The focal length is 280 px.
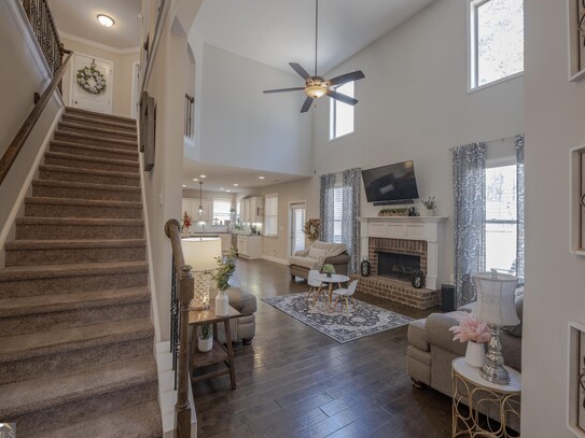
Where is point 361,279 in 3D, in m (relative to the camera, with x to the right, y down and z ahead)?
(1.49, 1.30, 6.05)

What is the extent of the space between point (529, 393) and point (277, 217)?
359 inches

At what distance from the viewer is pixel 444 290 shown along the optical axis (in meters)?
4.81

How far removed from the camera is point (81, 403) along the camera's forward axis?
1.59m

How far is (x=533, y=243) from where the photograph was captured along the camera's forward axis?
121 cm

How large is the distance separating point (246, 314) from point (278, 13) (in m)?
5.88

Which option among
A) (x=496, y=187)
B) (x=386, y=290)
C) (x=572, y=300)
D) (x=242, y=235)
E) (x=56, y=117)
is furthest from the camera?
(x=242, y=235)

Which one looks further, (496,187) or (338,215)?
(338,215)

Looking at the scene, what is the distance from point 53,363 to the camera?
1.74 m

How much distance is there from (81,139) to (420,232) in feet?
18.6

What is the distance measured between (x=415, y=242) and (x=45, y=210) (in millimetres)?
5580

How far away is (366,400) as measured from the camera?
2.30 meters

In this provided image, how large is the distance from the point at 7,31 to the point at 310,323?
4.23m

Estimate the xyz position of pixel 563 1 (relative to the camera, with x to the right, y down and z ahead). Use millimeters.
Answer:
(1057, -847, 1080)

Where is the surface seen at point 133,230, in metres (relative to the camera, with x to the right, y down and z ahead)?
(-1.60, 0.12, 2.80)

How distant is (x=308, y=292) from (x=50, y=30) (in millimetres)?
5633

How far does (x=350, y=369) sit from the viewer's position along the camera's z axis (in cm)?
280

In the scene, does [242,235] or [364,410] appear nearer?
[364,410]

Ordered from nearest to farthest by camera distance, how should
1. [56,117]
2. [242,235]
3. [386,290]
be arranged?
[56,117]
[386,290]
[242,235]

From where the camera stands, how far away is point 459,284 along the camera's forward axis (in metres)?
4.72

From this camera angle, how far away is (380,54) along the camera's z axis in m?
6.39

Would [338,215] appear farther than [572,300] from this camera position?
Yes

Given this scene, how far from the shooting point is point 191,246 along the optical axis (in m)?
2.33
